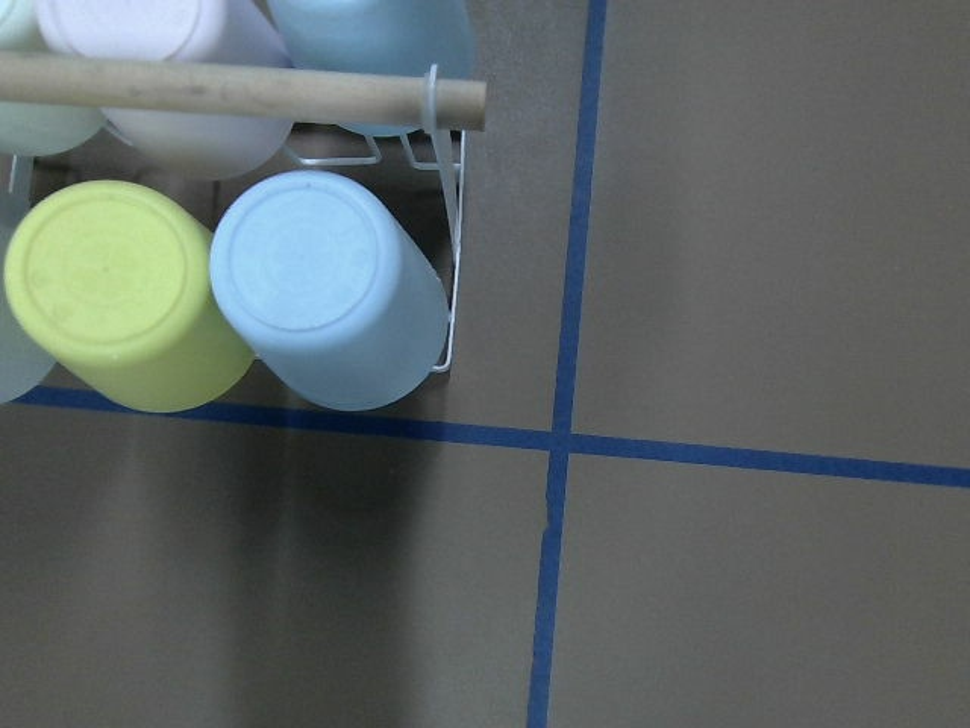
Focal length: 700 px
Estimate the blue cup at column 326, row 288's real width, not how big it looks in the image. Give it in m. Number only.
0.059
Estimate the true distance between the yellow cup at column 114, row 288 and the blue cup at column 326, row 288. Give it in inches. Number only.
2.5
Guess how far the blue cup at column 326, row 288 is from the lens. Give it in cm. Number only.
20.7
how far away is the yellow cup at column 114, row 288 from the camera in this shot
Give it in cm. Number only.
20.8
